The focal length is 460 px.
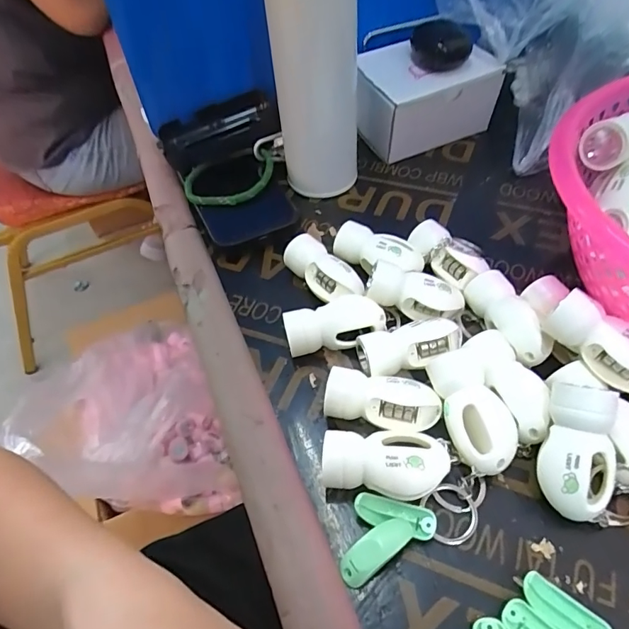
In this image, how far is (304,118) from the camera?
41.6 centimetres

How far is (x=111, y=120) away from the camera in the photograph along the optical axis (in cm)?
86.2

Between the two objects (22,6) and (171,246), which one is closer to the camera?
(171,246)

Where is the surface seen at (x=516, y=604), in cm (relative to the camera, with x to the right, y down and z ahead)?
(9.3, 13.4, 20.9)

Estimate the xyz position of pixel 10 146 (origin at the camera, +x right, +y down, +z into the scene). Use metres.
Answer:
(-0.544, -0.301, 0.829)

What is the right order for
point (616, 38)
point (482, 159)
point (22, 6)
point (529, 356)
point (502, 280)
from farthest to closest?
point (22, 6) → point (482, 159) → point (616, 38) → point (502, 280) → point (529, 356)

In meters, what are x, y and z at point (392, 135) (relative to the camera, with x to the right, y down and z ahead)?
(0.070, -0.161, 0.412)

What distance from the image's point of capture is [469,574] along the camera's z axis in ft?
0.732

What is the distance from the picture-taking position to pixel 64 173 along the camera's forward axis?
2.811 feet

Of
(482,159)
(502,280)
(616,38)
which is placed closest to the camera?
(502,280)

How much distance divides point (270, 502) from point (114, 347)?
0.683m

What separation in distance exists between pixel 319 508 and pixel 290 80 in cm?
32.8

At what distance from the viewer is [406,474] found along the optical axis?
0.230m

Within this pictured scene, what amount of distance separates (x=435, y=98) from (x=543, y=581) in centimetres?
36.7

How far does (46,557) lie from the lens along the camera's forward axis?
0.196 meters

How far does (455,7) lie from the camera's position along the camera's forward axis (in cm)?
43.0

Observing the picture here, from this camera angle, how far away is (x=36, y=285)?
1371 millimetres

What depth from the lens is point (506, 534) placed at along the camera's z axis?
23.3 cm

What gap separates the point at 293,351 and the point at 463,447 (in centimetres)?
12.0

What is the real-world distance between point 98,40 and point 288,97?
453mm

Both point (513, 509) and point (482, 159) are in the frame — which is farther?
point (482, 159)

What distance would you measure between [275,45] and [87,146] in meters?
0.651
